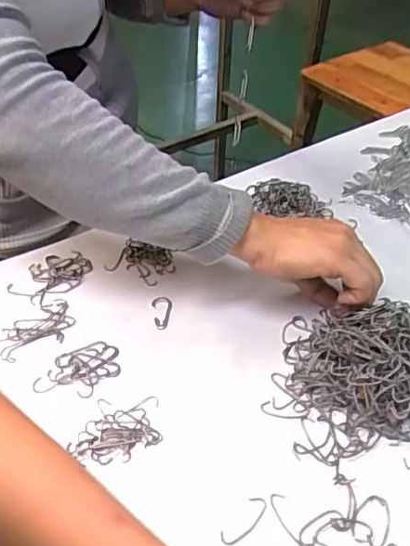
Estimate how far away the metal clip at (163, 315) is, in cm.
48.2
